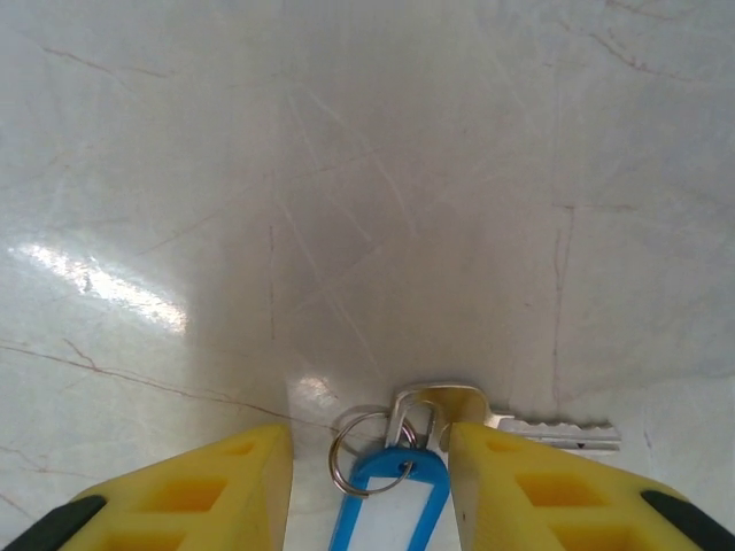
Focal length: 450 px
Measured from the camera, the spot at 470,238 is 8 cm away.
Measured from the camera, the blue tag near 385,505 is 10 cm away.
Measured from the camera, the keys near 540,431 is 10 cm away.
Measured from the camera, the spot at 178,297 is 8 cm away.
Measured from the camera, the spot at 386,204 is 8 cm away.
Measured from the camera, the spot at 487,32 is 7 cm away.
